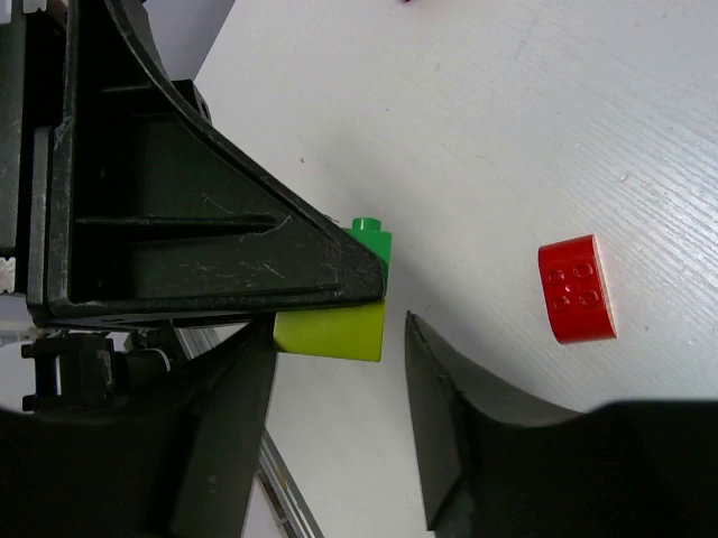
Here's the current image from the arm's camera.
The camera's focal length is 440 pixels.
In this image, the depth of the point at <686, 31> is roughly 249 mm.
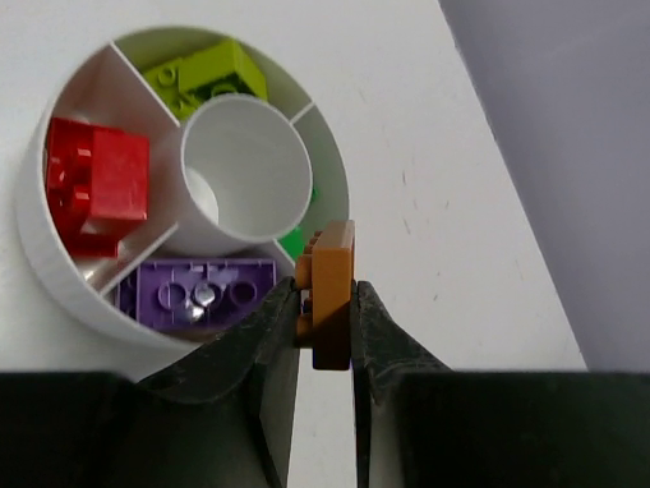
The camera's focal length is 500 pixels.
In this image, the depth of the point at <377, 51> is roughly 449 mm.
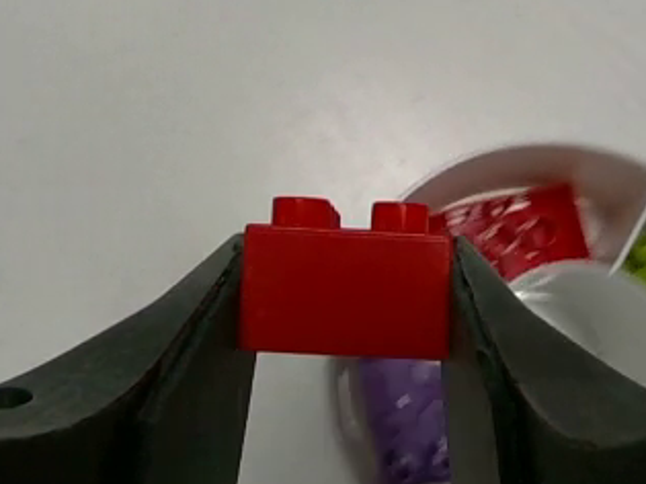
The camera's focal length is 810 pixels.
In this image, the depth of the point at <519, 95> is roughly 359 mm.
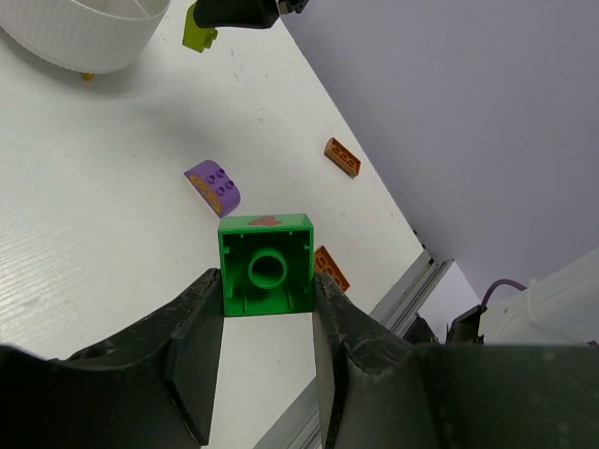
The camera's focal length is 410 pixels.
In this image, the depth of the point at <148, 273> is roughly 363 mm.
